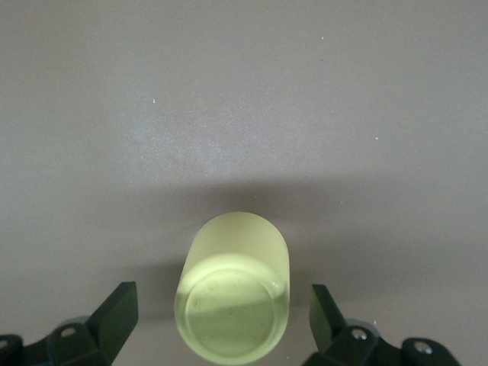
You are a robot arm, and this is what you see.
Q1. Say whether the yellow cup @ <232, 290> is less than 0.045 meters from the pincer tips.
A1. yes

